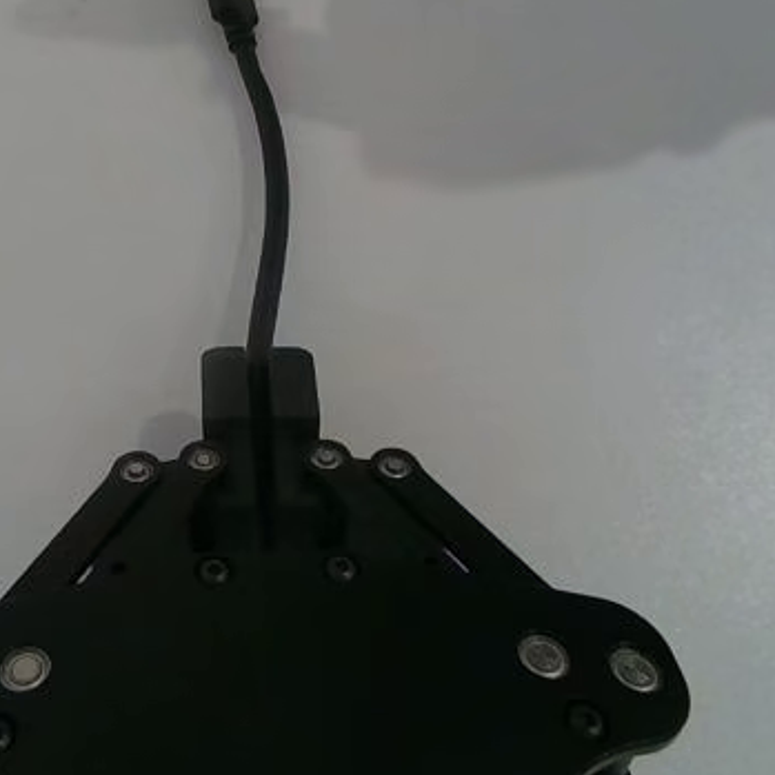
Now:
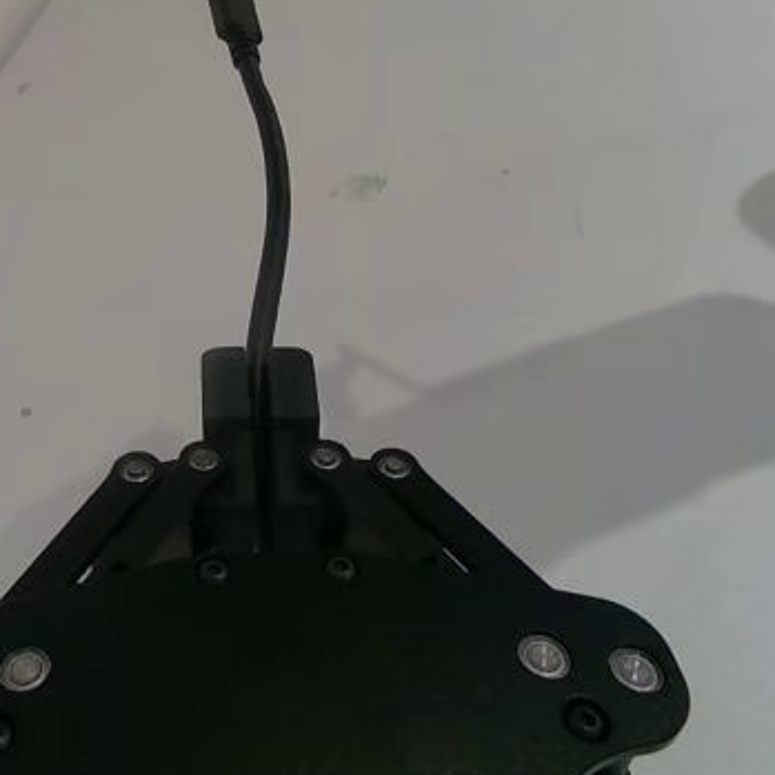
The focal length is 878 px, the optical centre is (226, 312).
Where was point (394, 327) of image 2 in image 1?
out of view
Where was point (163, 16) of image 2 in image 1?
out of view
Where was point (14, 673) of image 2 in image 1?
on the gripper
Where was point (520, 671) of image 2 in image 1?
on the gripper
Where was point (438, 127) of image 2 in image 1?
out of view
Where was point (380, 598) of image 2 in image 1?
on the gripper
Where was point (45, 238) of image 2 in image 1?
out of view
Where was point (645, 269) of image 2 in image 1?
out of view
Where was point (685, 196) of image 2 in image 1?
out of view
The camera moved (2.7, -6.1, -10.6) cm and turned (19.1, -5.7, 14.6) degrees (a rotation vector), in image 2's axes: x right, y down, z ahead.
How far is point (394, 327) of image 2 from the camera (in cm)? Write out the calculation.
Match in image 1: out of view, so can't triangulate
Estimated depth ≈ 35.0 cm
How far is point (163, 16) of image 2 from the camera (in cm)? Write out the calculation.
Match in image 1: out of view, so can't triangulate
Estimated depth ≈ 60.4 cm
